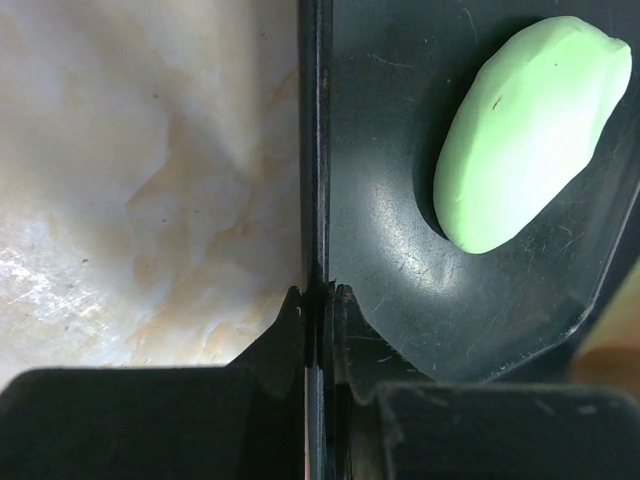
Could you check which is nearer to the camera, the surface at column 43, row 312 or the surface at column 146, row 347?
the surface at column 43, row 312

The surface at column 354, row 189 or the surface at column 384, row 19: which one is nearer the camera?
the surface at column 384, row 19

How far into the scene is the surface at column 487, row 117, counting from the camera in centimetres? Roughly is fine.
about 14 cm

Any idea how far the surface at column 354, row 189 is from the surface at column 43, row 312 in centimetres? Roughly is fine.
about 10 cm

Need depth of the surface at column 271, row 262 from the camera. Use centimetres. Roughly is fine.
about 15 cm

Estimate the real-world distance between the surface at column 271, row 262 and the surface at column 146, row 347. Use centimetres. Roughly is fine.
about 5 cm

